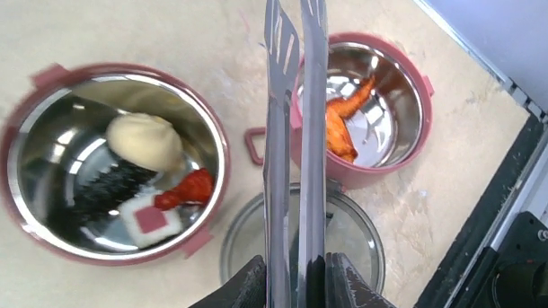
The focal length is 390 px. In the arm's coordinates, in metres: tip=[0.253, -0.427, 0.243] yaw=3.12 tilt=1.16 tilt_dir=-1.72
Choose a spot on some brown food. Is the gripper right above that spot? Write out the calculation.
Brown food: at (343, 107)
Spot straight below the gripper: (241, 290)
Error right in the picture ≈ 0.091 m
Error up in the picture ≈ 0.189 m
Picture right, in the arm's axes = (cos(yaw), sin(yaw)) = (cos(3.12), sin(3.12)) = (-1.000, 0.022)
Picture up, in the arm's axes = (-sin(yaw), cos(yaw)) = (-0.022, -1.000)
Move = error right × picture right + error up × picture up = 0.091 × (-1.000, 0.022) + 0.189 × (-0.022, -1.000) = (-0.095, -0.187) m
Goal = tip + move = (0.253, -0.427) + (-0.095, -0.187) = (0.158, -0.614) m
Length of the move = √((-0.095)² + (-0.187)²) = 0.210 m
Lined up (within 0.02 m)? 0.210 ≥ 0.02, so no
